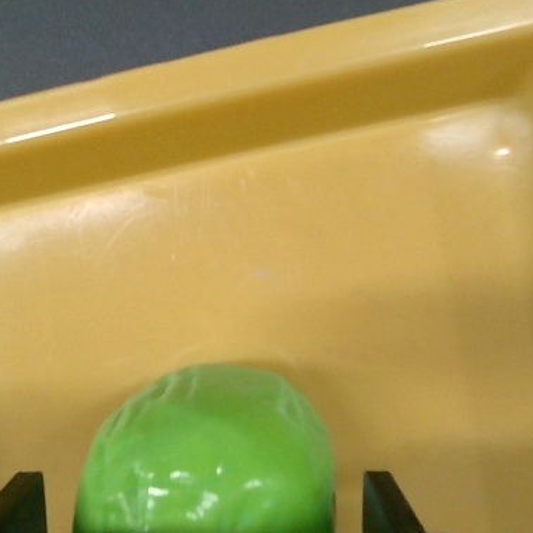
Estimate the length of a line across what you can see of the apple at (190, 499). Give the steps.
Real size: about 6.3 cm
Edges: (77, 499), (335, 499)
Apparent size = 335 - 77 = 258 px
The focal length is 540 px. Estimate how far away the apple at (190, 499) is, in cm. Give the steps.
Distance from the camera = focal length * real size / apparent size = 540 * 6.3 / 258 = 13.2 cm
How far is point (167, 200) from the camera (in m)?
0.180
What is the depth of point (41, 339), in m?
0.185
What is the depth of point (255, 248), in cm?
17.9
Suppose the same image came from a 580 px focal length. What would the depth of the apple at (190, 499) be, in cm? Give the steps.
Distance from the camera = focal length * real size / apparent size = 580 * 6.3 / 258 = 14.2 cm
